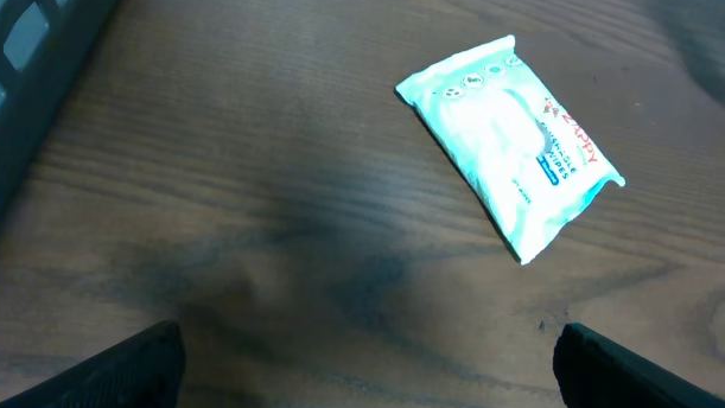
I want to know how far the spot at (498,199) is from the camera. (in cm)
20.6 centimeters

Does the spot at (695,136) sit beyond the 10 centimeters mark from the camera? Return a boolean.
true

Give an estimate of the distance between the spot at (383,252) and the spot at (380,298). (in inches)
1.0 inches

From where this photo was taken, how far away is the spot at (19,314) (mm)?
157 millimeters

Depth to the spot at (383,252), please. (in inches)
7.9 inches

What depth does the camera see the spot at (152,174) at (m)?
0.191 meters

